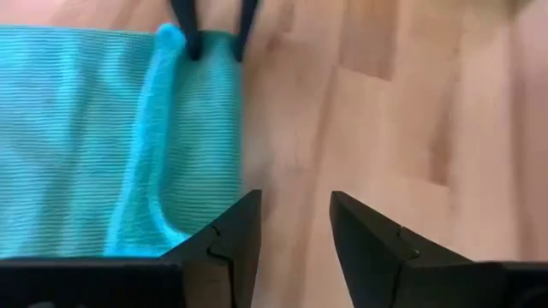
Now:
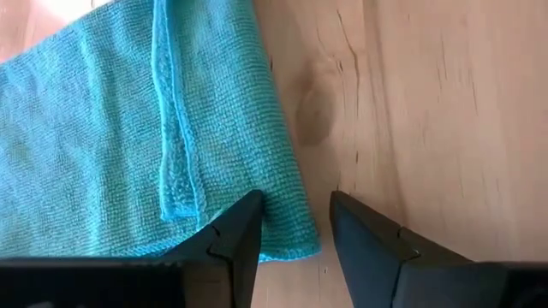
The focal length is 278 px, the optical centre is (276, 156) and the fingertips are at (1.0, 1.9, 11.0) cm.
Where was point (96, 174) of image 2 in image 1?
[33, 190]
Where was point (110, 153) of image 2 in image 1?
[59, 172]
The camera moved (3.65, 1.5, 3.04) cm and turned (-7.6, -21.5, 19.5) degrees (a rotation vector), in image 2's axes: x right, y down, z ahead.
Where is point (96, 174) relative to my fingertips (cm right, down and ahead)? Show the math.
Match in image 1: (33, 190)
Lens distortion: small
Without the rotation = (33, 190) rotated by (7.6, 21.5, -19.5) degrees = (191, 197)
Disparity in x = 191 - 96 = 95 px
Pixels from centre = 191 - 276 = -85 px
Depth = (focal length * move right - pixels from centre * move ahead) / disparity = (278 * 3.65 - (-85) * 3.04) / 95 = (1014.7 - (-258.4)) / 95 = 1273.1 / 95 = 13.4 cm
Right of the camera = (x - centre x) * depth / focal length = (96 - 276) * 13.4 / 278 = -8.7 cm
Down from the camera = (y - centre y) * depth / focal length = (174 - 156) * 13.4 / 278 = 0.9 cm
Offset = (right, down, depth) - fingertips = (-8.7, 0.9, 13.4) - (1.0, 1.9, 11.0) = (-9.7, -1.0, 2.4) cm
Between the fingers? no
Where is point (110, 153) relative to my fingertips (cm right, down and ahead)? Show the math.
Match in image 1: (59, 172)
Lens distortion: small
Without the rotation = (59, 172) rotated by (7.6, 21.5, -19.5) degrees = (202, 179)
Disparity in x = 202 - 110 = 92 px
Pixels from centre = 202 - 276 = -74 px
Depth = (focal length * move right - pixels from centre * move ahead) / disparity = (278 * 3.65 - (-74) * 3.04) / 92 = (1014.7 - (-224.96)) / 92 = 1239.66 / 92 = 13.5 cm
Right of the camera = (x - centre x) * depth / focal length = (110 - 276) * 13.5 / 278 = -8.1 cm
Down from the camera = (y - centre y) * depth / focal length = (153 - 156) * 13.5 / 278 = -0.1 cm
Offset = (right, down, depth) - fingertips = (-8.1, -0.1, 13.5) - (1.0, 1.9, 11.0) = (-9.1, -2.0, 2.5) cm
Between the fingers? no
